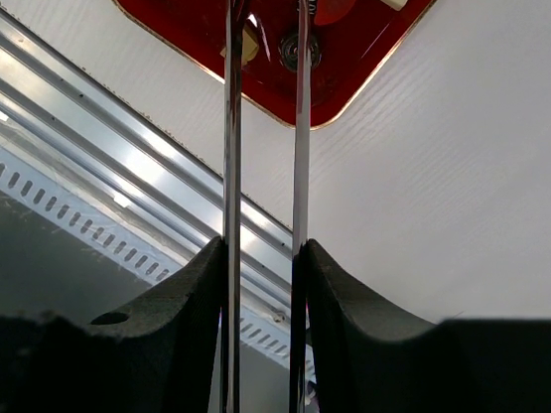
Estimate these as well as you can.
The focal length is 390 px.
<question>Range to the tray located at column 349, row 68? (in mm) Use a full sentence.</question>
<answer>The depth of the tray located at column 349, row 68 is 248 millimetres.</answer>
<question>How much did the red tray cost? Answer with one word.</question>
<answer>Unknown</answer>
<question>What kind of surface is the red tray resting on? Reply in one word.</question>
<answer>Table</answer>
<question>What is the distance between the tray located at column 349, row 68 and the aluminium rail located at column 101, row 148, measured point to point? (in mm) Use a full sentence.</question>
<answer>The distance separating the tray located at column 349, row 68 and the aluminium rail located at column 101, row 148 is roughly 189 millimetres.</answer>
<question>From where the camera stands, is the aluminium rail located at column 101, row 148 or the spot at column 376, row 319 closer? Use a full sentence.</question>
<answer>Depth-wise, of the aluminium rail located at column 101, row 148 and the spot at column 376, row 319, the nearer is the spot at column 376, row 319.</answer>
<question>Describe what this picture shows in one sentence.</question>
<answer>Two thin metal gripper fingers reach over a pale surface towards a red tray holding a few small objects, with metal rails running diagonally along the surface's edge.</answer>
